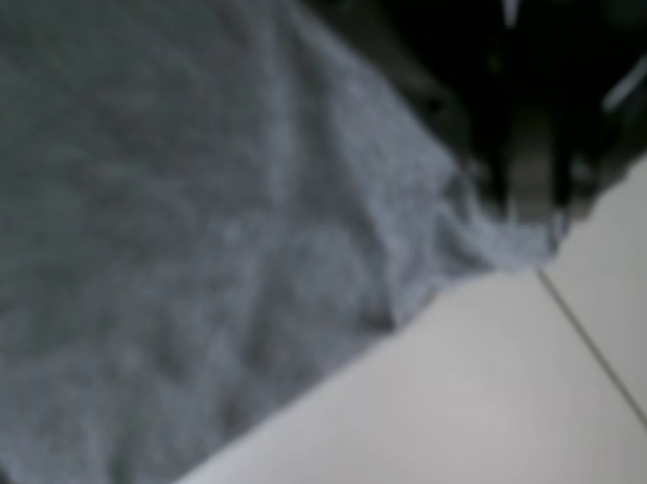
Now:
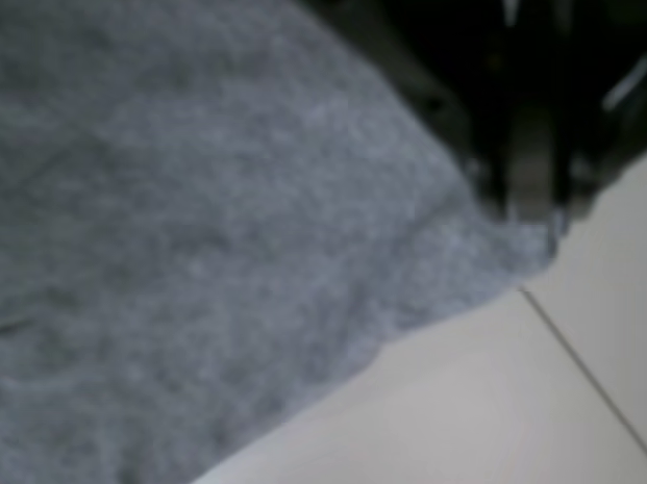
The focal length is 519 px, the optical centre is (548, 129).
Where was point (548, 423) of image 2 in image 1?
[564, 418]
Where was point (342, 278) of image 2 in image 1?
[353, 260]
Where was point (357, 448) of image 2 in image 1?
[367, 435]
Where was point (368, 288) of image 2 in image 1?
[379, 272]
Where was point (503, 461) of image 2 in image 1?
[516, 455]
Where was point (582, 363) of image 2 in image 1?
[601, 359]
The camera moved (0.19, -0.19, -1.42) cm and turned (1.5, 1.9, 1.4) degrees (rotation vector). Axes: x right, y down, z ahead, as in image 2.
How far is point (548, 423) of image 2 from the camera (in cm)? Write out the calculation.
Same point in image 1: (564, 418)
Lens distortion: too large to triangulate
Depth by eye ≈ 23.9 cm
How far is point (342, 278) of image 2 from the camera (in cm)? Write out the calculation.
Same point in image 1: (353, 260)
Lens distortion: too large to triangulate
Depth by eye ≈ 22.2 cm
